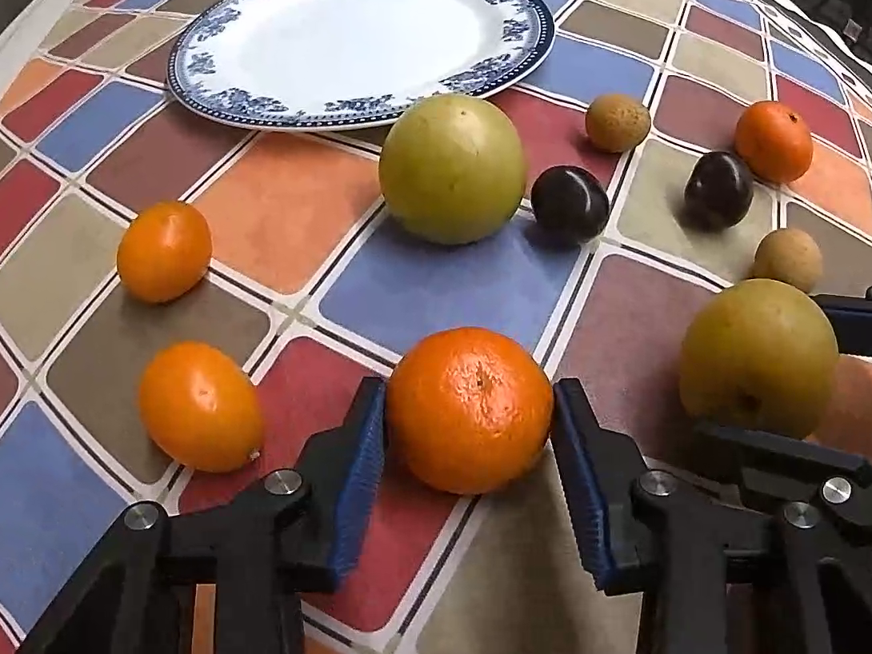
the green fruit at (450,169) width, estimated: 5 cm
depth reading for the yellow-green fruit at (757,352): 10 cm
